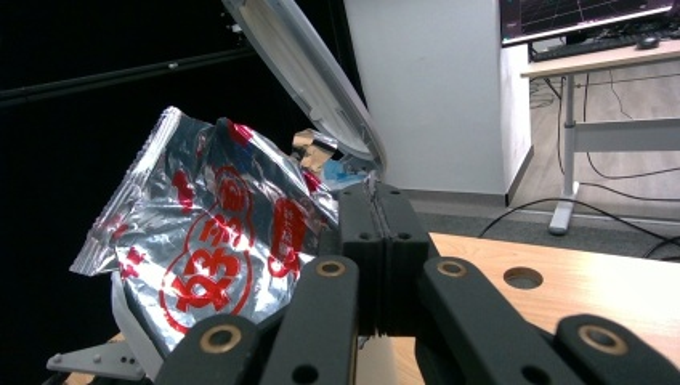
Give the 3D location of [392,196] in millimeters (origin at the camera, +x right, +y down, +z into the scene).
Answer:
(16, 1, 107)

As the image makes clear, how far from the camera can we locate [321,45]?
195 millimetres

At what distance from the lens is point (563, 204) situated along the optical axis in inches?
68.10

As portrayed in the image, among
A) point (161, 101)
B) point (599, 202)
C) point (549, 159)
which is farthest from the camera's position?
point (549, 159)

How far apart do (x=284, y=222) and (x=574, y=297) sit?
0.46m

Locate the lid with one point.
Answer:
[305,72]

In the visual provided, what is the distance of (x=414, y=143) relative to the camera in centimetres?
204.6

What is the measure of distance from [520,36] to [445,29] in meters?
0.34

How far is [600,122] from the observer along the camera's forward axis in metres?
1.63

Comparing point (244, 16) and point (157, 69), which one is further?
point (157, 69)

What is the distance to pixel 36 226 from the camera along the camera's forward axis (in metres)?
1.00

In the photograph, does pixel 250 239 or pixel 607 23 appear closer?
pixel 250 239

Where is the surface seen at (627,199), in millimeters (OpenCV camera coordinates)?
(1430, 38, 1714)

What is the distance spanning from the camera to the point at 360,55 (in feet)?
6.50

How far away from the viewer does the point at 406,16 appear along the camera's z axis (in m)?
1.76

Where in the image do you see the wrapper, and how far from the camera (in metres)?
(209, 249), 0.114 metres

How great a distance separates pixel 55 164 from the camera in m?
1.03

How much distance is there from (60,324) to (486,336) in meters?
1.40

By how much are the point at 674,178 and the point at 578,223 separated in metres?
0.65
